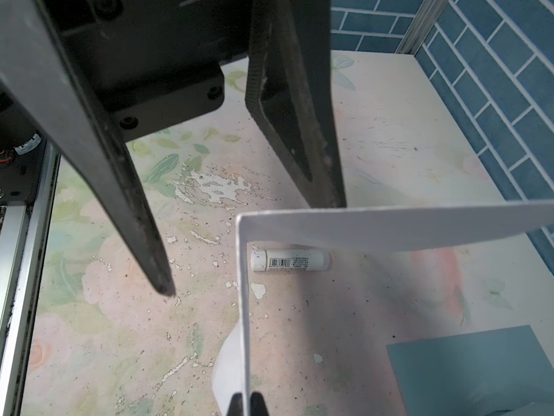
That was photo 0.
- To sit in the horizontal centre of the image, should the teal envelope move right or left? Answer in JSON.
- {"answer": "left"}
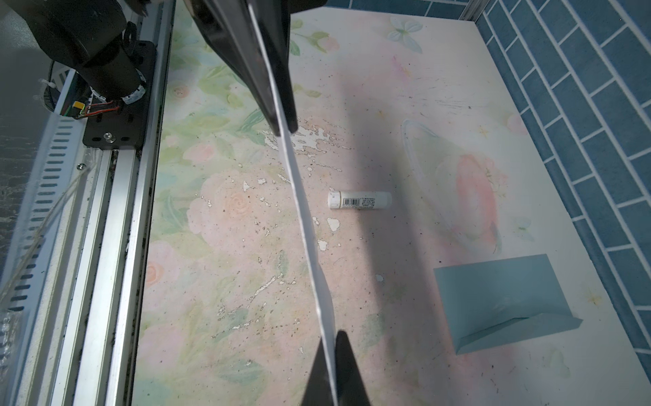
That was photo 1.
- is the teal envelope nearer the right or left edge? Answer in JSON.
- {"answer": "right"}
